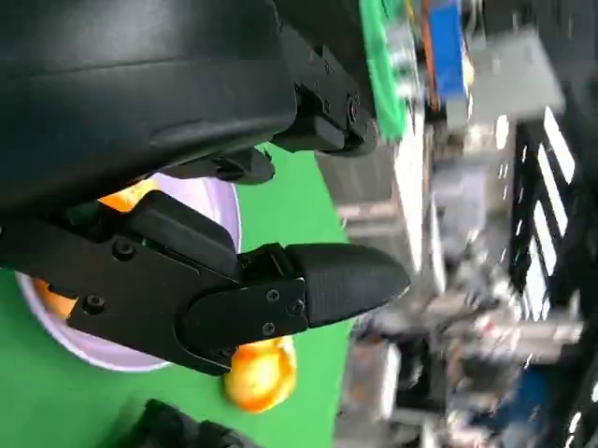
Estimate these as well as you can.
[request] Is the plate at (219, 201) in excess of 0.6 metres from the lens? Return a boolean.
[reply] false
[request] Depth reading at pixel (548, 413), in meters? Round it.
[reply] 4.0 metres
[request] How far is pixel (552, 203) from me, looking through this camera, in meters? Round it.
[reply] 4.5 metres
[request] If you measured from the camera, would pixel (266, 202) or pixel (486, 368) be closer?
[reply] pixel (266, 202)
